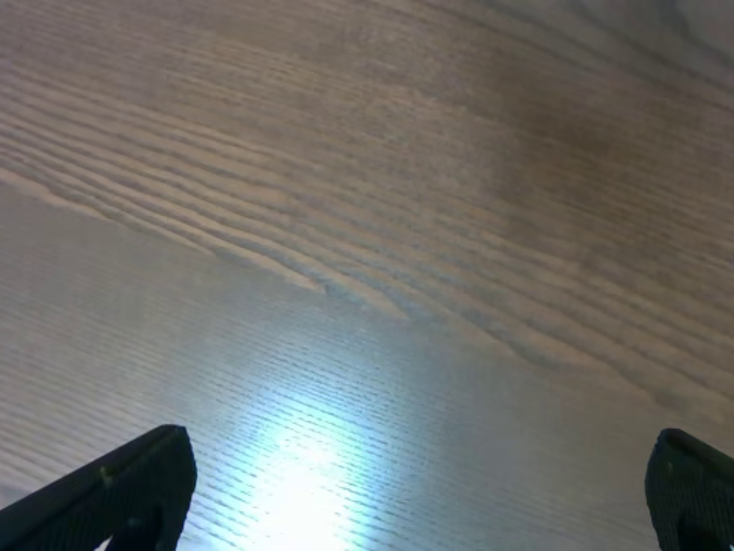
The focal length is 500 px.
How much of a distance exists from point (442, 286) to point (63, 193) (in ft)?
0.862

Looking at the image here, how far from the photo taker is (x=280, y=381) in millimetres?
329

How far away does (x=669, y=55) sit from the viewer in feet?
0.979

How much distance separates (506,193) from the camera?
1.021ft

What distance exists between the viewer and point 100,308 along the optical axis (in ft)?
1.140

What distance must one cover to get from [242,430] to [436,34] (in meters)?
0.288

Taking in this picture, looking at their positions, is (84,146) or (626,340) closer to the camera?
(626,340)

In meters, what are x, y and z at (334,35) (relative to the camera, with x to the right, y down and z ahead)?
(-0.021, -0.158, 0.330)

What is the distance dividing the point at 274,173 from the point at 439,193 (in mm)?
109

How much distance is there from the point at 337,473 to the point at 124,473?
0.263 m

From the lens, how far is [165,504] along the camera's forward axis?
0.090 metres

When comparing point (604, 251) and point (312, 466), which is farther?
point (312, 466)

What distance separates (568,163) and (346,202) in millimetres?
145

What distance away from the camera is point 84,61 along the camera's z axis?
35.4cm

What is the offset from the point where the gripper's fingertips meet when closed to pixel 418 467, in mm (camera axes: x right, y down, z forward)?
(25, 89, 221)

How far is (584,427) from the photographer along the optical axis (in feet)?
0.988

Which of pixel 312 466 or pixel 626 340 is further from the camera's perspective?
pixel 312 466

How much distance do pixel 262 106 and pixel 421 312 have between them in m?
0.172

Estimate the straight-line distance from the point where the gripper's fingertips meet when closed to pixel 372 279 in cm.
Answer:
23.0

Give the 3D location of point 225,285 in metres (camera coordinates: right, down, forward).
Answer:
(-0.092, 0.007, 0.336)

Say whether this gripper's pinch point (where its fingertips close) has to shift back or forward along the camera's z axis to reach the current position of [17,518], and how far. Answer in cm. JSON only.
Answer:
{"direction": "back", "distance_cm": 3.0}

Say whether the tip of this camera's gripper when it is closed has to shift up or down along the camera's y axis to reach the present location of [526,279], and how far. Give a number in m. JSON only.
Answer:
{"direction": "up", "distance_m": 0.031}

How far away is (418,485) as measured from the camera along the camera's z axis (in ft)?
1.035

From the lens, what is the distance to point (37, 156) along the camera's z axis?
35.7cm

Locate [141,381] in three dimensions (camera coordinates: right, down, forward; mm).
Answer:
(-148, 70, 343)
